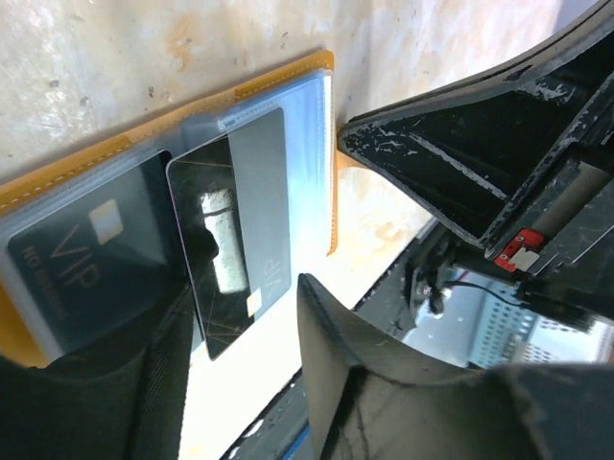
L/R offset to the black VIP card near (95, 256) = Left by 4.2 centimeters
